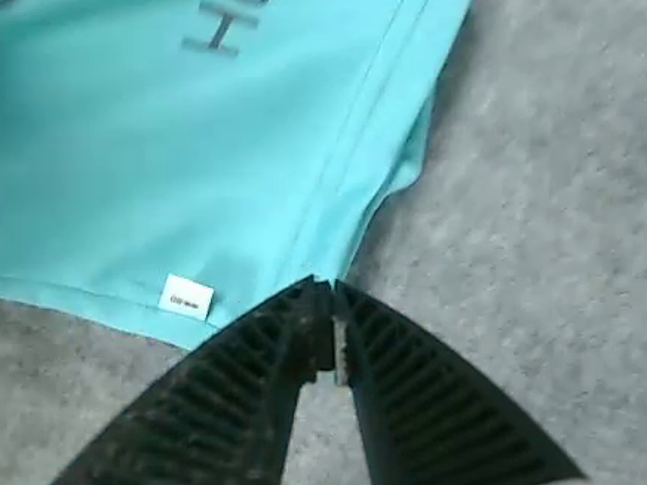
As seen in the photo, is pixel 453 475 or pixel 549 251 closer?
pixel 453 475

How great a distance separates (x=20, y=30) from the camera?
0.697 feet

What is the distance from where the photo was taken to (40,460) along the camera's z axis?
0.258 m

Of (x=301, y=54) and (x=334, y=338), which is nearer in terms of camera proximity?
(x=334, y=338)

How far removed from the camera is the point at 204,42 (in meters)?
0.212

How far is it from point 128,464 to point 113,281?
152mm

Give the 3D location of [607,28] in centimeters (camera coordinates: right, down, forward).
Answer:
(9.7, -7.3, 22.0)

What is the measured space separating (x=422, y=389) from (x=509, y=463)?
0.063ft

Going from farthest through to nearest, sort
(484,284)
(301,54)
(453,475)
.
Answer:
(484,284)
(301,54)
(453,475)

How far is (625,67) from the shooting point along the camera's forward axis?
22.5 centimetres

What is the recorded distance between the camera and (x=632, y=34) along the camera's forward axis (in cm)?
22.2

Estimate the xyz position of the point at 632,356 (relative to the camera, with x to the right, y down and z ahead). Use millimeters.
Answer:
(121, 45, 259)

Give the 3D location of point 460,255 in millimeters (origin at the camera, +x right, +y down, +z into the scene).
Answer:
(50, 5, 242)

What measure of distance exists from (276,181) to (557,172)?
99 millimetres

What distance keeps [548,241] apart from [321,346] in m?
0.143

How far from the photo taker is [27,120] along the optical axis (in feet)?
0.719

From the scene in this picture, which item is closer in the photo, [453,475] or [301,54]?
[453,475]

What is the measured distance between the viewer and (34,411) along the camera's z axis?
25.2cm

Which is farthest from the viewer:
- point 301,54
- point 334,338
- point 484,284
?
point 484,284

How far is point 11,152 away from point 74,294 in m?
0.050

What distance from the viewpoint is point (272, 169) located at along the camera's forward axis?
8.81 inches

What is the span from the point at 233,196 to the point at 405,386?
132 millimetres

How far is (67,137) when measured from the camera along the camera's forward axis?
218 mm
